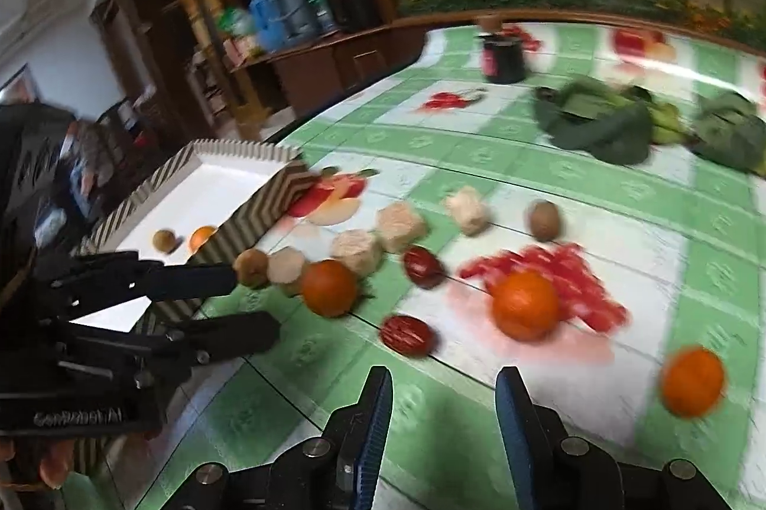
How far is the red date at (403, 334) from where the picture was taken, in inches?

6.7 in

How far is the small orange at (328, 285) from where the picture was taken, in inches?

7.3 in

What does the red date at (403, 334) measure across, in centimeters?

1.9 cm

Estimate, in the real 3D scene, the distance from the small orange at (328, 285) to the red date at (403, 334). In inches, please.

2.0 in

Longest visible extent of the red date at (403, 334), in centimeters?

2.7 cm

